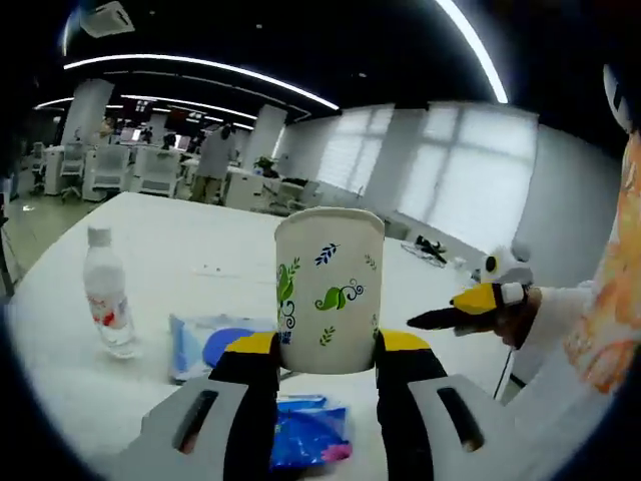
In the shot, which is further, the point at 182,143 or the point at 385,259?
the point at 182,143

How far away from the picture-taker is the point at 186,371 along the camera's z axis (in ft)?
0.61

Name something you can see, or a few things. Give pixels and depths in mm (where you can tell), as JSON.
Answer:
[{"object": "white table", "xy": [170, 225], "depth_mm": 546}, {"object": "small water bottle", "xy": [107, 293]}, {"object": "paper cup", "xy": [329, 291], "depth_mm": 88}, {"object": "blue snack packet", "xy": [309, 433]}]

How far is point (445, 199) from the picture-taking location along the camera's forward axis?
2311mm

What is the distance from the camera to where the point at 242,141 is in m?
5.33

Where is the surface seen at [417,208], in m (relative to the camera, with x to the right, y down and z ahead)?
(1.207, -0.410, 2.635)

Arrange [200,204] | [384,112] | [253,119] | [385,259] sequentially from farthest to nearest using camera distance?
1. [253,119]
2. [384,112]
3. [385,259]
4. [200,204]

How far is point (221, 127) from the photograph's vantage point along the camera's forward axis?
2.15 metres

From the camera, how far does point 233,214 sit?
879 millimetres

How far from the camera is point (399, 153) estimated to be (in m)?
2.97

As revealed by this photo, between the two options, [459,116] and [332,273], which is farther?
[459,116]

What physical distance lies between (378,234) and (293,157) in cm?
617.5

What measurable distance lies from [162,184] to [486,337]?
300.3cm

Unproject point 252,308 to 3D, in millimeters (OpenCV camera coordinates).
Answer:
(-143, 132, 378)

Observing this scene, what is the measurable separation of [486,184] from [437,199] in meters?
0.70

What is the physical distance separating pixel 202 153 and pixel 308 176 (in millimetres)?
3057

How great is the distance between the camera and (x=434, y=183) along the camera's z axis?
245.2 centimetres

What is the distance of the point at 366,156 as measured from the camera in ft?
11.67
